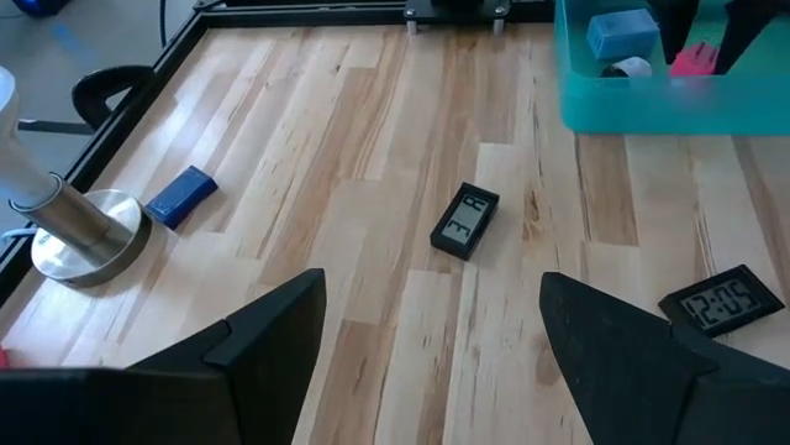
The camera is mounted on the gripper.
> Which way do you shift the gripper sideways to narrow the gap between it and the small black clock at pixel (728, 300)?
right
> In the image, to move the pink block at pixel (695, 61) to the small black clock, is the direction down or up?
down
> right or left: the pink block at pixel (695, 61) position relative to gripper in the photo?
right
